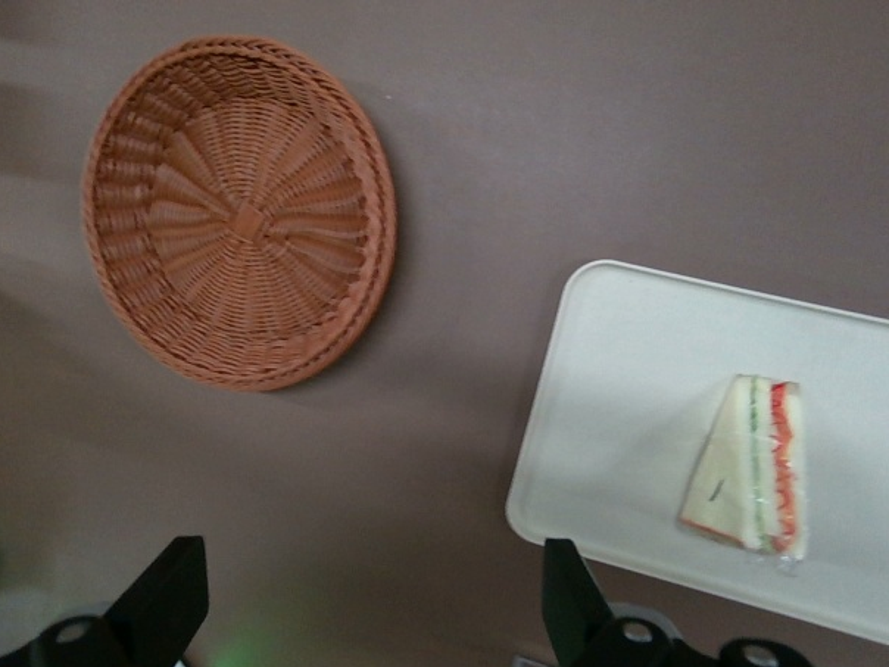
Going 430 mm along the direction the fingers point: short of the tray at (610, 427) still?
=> No.
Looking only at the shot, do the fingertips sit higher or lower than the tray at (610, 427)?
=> The fingertips are lower in the shot.
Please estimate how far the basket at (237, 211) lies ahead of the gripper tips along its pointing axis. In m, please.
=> 0.388 m along the approach axis.
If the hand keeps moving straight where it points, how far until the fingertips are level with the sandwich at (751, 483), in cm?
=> 31.0 cm in the pointing direction.
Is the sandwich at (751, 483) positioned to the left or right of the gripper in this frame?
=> Right!
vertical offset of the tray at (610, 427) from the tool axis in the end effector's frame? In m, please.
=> In the tool frame, the vertical correction needed to align with the tray at (610, 427) is 0.063 m down.
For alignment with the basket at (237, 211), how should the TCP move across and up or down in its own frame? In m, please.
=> You'd move 0.155 m to the left and 0.128 m up.
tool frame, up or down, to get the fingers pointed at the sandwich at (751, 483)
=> It's down in the gripper's frame.
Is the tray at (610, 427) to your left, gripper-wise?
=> No.
